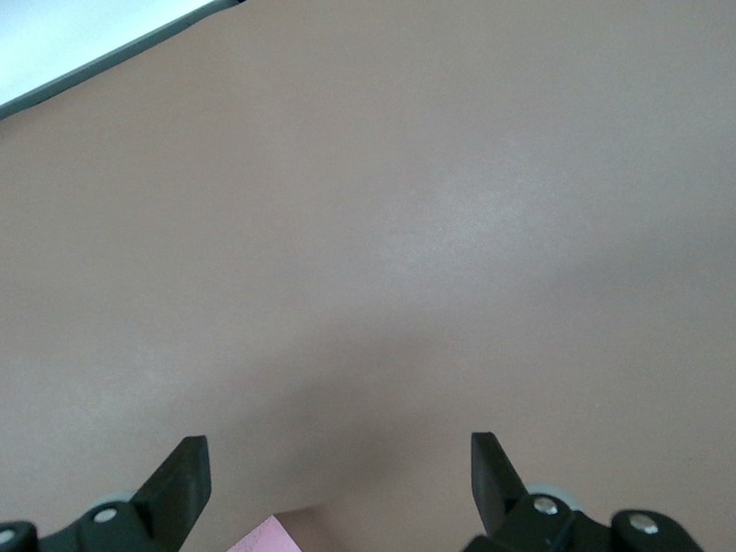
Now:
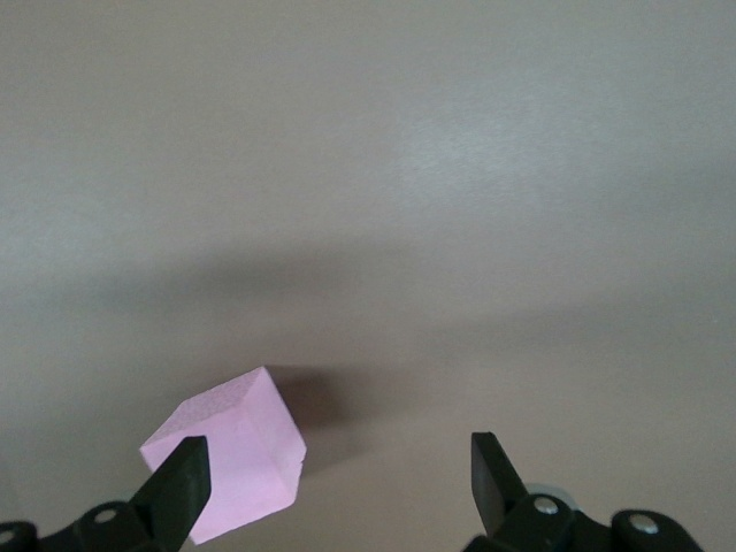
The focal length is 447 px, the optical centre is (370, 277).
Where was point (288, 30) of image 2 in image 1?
[239, 286]
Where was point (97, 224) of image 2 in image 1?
[145, 439]
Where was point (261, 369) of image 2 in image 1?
[270, 518]
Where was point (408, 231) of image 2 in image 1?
[348, 395]
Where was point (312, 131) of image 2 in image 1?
[268, 345]
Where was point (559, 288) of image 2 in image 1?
[467, 409]
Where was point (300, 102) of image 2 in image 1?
[257, 329]
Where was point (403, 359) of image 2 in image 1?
[369, 488]
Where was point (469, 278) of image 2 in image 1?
[400, 418]
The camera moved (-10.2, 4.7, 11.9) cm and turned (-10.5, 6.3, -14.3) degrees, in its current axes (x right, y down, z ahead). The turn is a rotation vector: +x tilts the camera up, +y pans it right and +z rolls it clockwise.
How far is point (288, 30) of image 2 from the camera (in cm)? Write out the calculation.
Match in image 1: (239, 286)
Lens distortion: small
Without the rotation = (239, 286) rotated by (10.5, -6.3, 14.3) degrees = (193, 162)
Shift in y = 162 - 30 = 132 px
Pixels from centre = 162 - 277 = -115 px
Depth = (focal length * move down - pixels from centre * move ahead) / shift = (447 * 4.7 - (-115) * 11.9) / 132 = (2100.9 - (-1368.5)) / 132 = 3469.4 / 132 = 26.3 cm
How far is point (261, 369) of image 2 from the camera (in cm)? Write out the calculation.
Match in image 1: (270, 518)
Lens distortion: small
Without the rotation = (270, 518) rotated by (10.5, -6.3, 14.3) degrees = (181, 392)
Shift in x = 181 - 261 = -80 px
Pixels from centre = 181 - 370 = -189 px
Depth = (focal length * move right - pixels from centre * move ahead) / shift = (447 * (-10.2) - (-189) * 11.9) / (-80) = (-4559.4 - (-2249.1)) / (-80) = -2310.3 / (-80) = 28.9 cm
